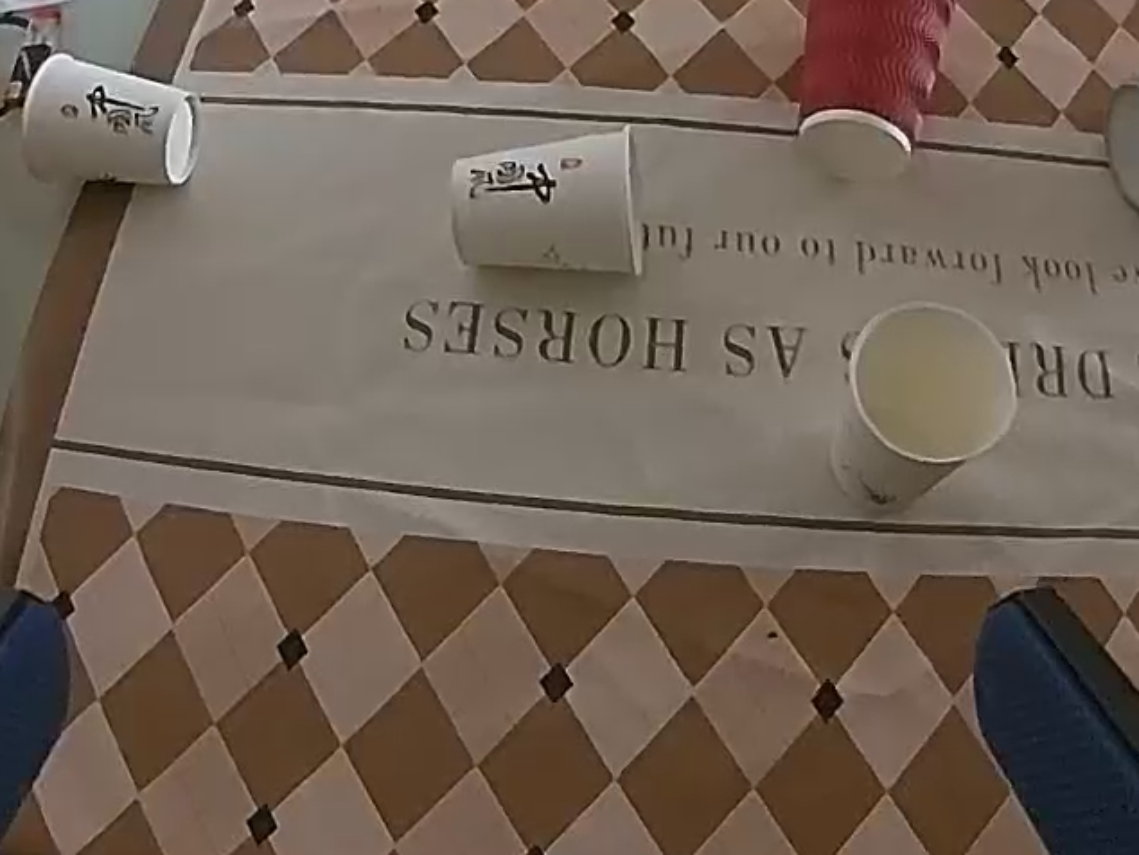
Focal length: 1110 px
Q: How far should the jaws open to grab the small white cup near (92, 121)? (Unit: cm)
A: 6.2 cm
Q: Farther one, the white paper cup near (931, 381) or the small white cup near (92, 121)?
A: the small white cup
